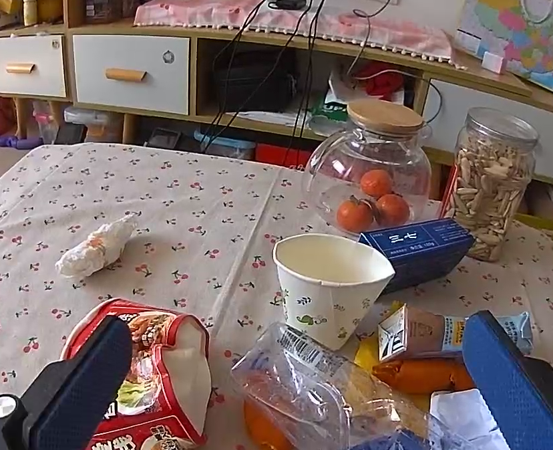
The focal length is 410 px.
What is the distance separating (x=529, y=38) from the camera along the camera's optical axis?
87.4 centimetres

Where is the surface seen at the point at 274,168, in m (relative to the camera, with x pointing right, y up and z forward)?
(-0.002, 0.075, 0.543)

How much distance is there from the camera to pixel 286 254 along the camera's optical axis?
0.983ft

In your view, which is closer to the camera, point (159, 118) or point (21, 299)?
point (21, 299)

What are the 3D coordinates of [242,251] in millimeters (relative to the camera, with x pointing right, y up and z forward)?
(-33, -26, 403)

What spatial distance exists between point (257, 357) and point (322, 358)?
0.04m

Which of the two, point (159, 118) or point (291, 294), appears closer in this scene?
point (291, 294)

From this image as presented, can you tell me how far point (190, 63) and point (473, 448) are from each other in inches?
37.55

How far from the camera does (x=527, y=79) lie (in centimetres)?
90.4

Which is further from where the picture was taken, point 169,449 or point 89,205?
point 89,205

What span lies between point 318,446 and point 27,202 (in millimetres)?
426

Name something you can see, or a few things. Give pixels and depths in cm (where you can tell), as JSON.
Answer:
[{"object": "red snack bag", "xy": [145, 392], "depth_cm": 21.9}, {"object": "crushed clear bottle", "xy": [360, 432]}, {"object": "crumpled white paper", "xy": [467, 425], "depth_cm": 21.9}]

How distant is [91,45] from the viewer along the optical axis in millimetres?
944

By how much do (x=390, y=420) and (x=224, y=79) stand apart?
2.993 ft

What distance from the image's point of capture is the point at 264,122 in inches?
38.71

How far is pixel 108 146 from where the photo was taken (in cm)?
56.6

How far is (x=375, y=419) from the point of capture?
217 mm

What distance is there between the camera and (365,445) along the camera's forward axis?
212mm
